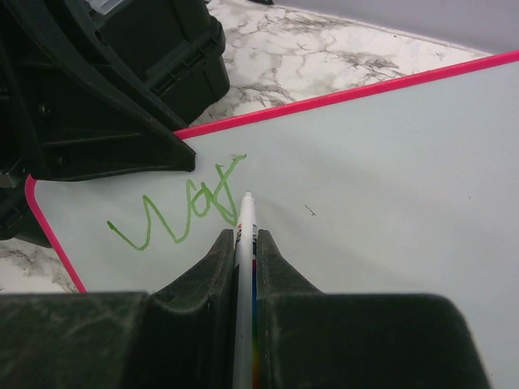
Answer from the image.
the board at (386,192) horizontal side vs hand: right
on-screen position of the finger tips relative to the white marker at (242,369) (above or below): above
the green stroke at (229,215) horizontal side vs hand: left
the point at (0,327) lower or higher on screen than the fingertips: lower
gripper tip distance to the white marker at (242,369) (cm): 6.8
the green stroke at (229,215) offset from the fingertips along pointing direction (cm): 4.6
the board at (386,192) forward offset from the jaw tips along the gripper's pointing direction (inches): 2.0
